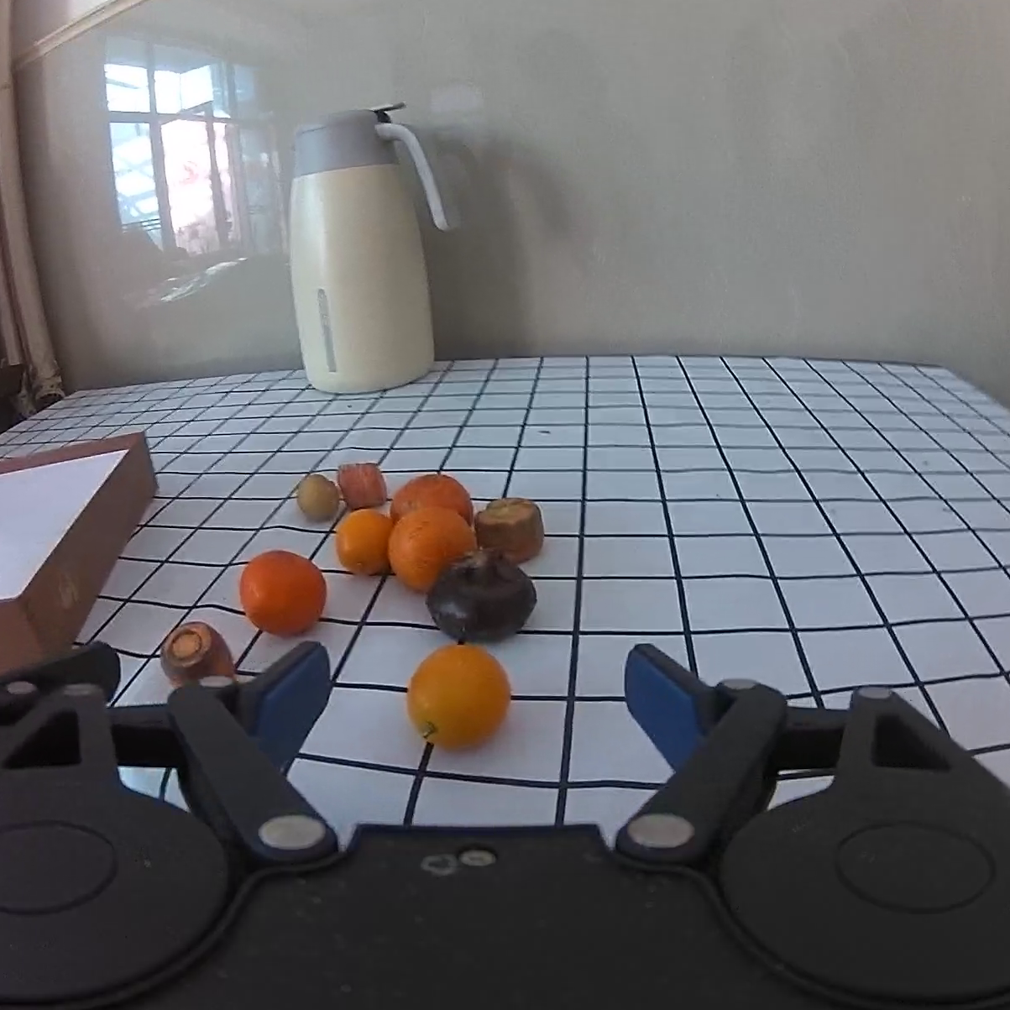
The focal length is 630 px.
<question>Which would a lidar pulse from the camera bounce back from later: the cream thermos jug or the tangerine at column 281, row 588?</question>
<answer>the cream thermos jug</answer>
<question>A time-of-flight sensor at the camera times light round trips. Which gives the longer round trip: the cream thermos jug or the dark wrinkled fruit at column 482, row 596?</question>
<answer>the cream thermos jug</answer>
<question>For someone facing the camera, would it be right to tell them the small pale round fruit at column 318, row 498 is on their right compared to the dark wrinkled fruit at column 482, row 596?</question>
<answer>yes</answer>
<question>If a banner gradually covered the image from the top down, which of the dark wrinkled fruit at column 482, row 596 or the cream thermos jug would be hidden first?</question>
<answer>the cream thermos jug</answer>
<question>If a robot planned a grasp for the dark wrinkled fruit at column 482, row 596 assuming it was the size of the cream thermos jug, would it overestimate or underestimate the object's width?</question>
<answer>overestimate</answer>
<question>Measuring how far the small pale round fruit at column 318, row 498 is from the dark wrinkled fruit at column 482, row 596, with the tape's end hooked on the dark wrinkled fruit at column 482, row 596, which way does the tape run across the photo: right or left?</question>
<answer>left</answer>
